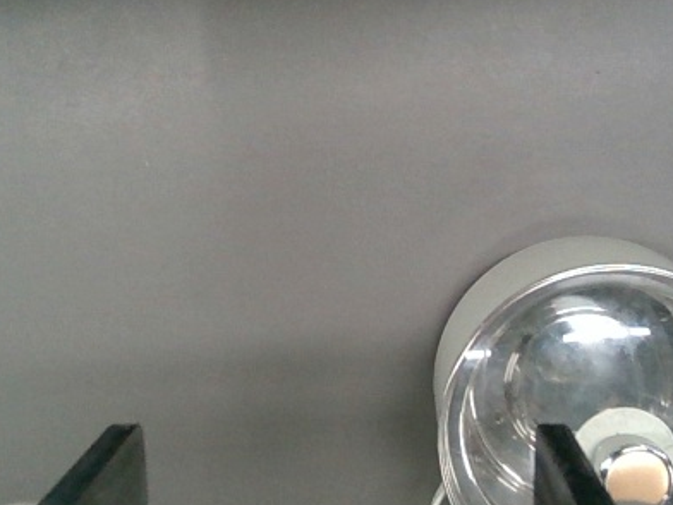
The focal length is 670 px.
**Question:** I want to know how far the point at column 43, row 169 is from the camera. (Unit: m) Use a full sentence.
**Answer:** From the lens, the point at column 43, row 169 is about 0.620 m away.

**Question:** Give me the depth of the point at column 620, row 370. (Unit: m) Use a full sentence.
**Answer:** Seen from the camera, the point at column 620, row 370 lies at a depth of 0.535 m.

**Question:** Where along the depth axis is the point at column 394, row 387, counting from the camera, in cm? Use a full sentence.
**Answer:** In camera coordinates, the point at column 394, row 387 has a depth of 60.6 cm.

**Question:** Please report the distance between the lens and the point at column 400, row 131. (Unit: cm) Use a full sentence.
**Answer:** The z-distance from the camera to the point at column 400, row 131 is 57.1 cm.

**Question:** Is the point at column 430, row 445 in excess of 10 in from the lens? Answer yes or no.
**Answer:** yes

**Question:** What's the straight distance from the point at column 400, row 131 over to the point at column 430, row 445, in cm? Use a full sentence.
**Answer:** From the point at column 400, row 131 to the point at column 430, row 445 it is 28.4 cm.

